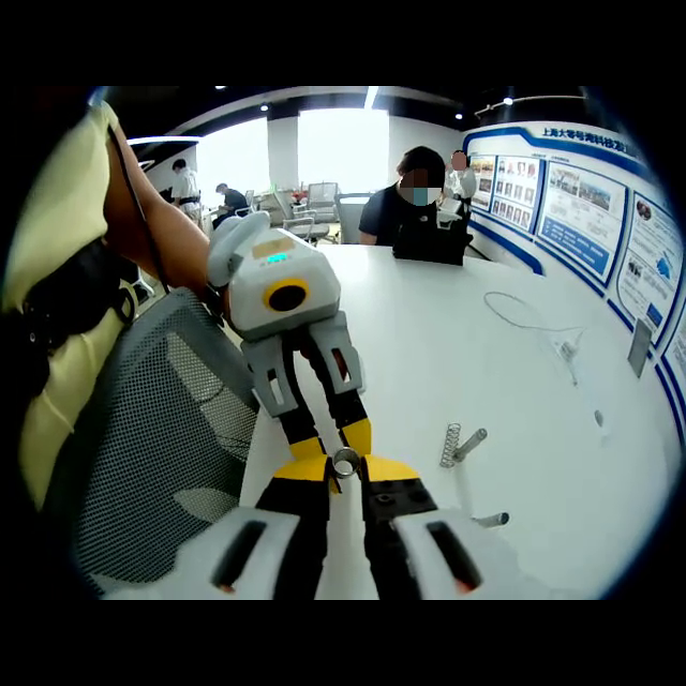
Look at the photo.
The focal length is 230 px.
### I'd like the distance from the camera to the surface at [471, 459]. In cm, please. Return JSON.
{"value_cm": 20.6}

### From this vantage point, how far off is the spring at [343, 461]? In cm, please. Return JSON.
{"value_cm": 12.2}

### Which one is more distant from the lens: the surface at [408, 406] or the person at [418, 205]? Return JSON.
{"value": "person at [418, 205]"}

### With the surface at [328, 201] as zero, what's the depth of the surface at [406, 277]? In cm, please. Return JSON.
{"value_cm": -226.6}

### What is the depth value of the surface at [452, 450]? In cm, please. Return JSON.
{"value_cm": 21.5}

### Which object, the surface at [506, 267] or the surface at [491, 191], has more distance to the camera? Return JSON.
{"value": "surface at [491, 191]"}

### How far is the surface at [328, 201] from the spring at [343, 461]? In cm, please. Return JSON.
{"value_cm": 351.0}

